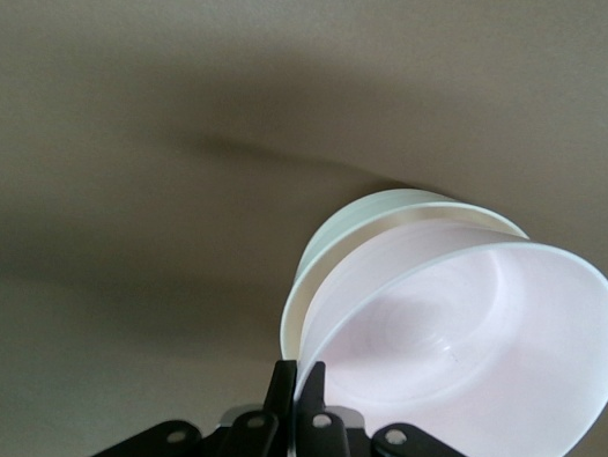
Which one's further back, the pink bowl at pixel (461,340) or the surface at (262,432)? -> pink bowl at pixel (461,340)
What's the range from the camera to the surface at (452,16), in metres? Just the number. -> 0.183
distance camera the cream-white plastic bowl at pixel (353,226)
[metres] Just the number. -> 0.180
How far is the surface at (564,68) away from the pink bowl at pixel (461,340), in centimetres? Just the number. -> 13.3
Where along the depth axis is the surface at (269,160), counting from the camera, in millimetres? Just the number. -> 202
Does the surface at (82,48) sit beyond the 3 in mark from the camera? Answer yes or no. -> yes
